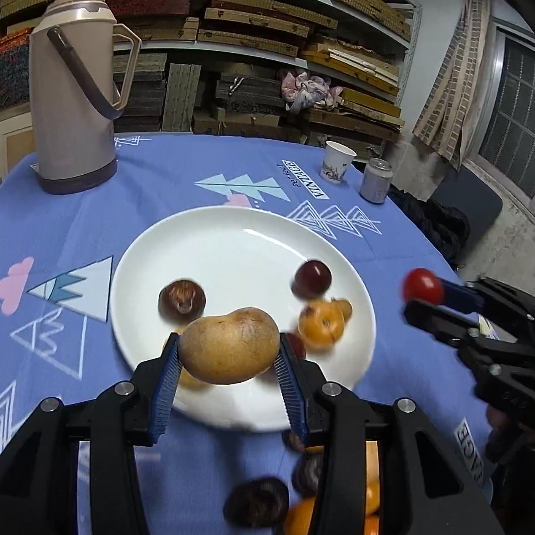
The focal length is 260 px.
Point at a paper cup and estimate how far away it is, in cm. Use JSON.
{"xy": [338, 162], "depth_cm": 49.7}
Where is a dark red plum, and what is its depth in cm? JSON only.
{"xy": [313, 279], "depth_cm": 25.5}
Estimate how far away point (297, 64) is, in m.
1.031
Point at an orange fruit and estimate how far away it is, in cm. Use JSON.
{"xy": [323, 324], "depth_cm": 21.3}
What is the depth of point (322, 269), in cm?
25.7
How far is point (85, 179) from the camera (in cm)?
37.2
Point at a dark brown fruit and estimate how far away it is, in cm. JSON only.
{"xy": [182, 301], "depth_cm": 22.1}
